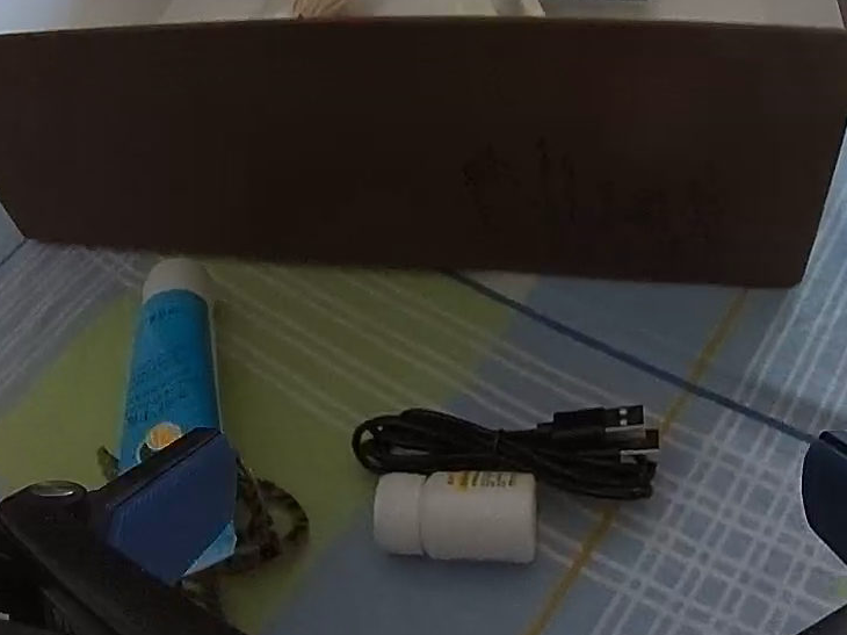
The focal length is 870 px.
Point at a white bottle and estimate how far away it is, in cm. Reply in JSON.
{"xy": [467, 513], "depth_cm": 24.7}
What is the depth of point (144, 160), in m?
0.305
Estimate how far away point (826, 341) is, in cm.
30.1
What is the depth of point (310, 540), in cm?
26.8
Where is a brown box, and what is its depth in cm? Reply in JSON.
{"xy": [113, 73], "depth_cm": 27.1}
